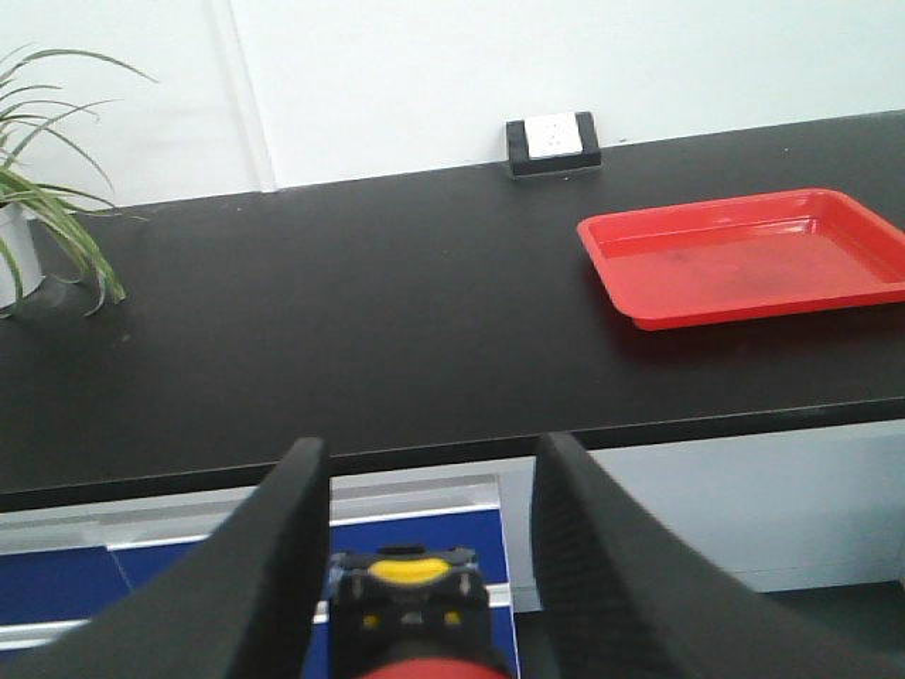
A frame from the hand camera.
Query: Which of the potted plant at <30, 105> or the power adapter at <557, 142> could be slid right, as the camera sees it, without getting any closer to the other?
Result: the power adapter
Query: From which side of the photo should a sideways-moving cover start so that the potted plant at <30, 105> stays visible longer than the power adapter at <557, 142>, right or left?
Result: right
